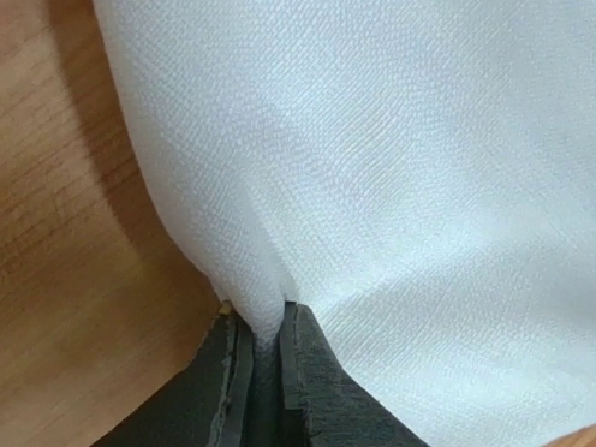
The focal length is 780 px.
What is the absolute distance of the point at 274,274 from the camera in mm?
145

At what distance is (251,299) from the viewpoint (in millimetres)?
141

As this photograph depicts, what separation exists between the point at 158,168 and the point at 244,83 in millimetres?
21

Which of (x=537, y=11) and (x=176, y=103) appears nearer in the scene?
(x=176, y=103)

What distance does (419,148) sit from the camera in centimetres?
16.0

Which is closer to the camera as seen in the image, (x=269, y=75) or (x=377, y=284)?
(x=269, y=75)

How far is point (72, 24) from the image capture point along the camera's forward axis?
12.4 centimetres

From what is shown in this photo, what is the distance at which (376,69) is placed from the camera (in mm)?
151

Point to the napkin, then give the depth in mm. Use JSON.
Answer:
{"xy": [430, 57], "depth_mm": 156}

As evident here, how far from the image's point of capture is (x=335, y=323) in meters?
0.161

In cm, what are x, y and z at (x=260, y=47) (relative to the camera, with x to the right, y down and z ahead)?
(-0.7, -3.1, 13.7)

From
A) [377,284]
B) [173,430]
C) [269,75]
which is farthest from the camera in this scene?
[377,284]

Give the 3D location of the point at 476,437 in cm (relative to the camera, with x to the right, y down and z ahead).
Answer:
(4.2, 5.1, 18.5)

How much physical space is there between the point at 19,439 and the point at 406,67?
0.102 meters

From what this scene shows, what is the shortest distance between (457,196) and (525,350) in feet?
0.139

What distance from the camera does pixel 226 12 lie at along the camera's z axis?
0.430 feet

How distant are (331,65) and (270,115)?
0.016 m

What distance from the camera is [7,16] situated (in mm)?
118
